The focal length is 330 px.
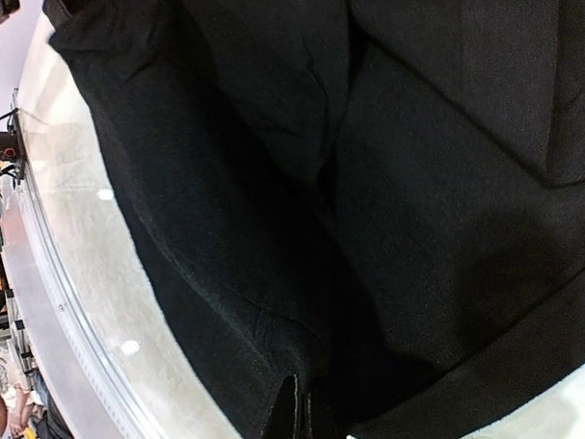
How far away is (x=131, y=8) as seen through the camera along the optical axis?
17.3 centimetres

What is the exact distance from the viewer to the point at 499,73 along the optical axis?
0.089 meters

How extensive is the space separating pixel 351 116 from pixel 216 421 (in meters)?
0.230

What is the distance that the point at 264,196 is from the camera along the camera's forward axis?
0.146 meters

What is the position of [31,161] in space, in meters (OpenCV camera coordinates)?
(-0.454, -0.101, 0.440)

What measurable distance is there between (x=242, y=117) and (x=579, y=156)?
0.501ft

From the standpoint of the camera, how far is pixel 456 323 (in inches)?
4.62

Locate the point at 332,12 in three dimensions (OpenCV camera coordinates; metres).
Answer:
(0.017, -0.088, 0.121)

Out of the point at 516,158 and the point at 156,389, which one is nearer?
the point at 516,158

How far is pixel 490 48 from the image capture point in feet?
0.290

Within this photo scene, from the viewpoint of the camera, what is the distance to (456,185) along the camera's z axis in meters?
0.113

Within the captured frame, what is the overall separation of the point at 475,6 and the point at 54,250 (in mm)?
509

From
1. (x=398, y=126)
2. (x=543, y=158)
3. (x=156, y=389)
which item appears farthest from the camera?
(x=156, y=389)

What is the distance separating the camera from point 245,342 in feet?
0.576

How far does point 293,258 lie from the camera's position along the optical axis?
137 millimetres

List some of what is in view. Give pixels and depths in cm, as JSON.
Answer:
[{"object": "trousers", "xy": [422, 183], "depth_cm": 12.1}]

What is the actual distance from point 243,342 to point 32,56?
705mm

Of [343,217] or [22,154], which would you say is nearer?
[343,217]
